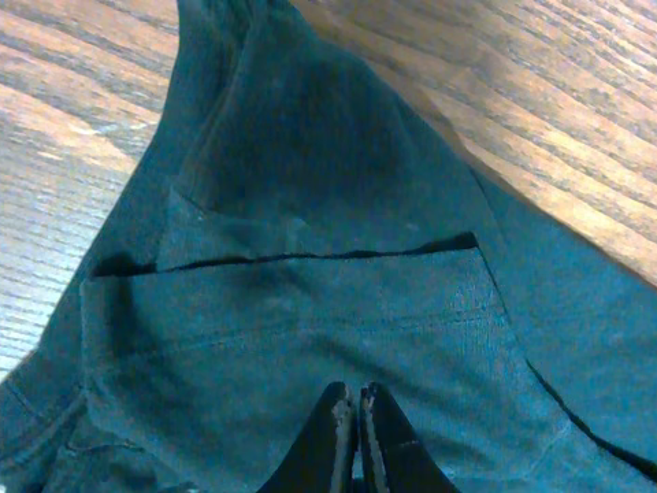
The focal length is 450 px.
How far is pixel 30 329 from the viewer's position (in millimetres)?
149

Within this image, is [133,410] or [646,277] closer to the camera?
[133,410]

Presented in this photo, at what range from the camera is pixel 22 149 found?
0.459 feet

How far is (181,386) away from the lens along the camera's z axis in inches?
5.88

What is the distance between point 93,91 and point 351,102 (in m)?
0.079

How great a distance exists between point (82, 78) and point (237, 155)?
5.2 cm

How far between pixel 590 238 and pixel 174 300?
15.7 cm

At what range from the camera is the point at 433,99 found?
153mm

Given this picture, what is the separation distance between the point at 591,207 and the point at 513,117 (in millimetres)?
49

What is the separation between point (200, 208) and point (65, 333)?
6.0cm

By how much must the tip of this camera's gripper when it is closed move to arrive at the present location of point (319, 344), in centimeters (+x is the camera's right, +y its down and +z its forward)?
(-0.8, 0.0, 6.0)

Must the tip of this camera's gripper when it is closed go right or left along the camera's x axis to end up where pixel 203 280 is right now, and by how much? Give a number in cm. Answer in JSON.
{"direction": "left", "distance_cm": 4.5}

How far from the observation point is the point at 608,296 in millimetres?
172

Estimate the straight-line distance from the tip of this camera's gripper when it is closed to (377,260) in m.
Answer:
0.067

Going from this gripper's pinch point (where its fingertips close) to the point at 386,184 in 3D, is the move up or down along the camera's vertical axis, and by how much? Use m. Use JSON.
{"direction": "up", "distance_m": 0.055}

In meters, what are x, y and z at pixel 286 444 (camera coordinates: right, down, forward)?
(-0.014, 0.070, 0.157)

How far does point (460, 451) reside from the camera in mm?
168

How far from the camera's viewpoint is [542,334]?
0.557 ft

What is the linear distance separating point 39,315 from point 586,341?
200 millimetres

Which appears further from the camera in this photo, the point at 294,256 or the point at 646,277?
the point at 646,277

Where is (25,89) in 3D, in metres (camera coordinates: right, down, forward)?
(-0.090, -0.047, 0.137)

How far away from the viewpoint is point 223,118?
0.136 m

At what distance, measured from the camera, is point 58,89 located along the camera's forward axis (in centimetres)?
13.8

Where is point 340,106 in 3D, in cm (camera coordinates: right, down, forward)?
(0.4, -4.5, 14.1)
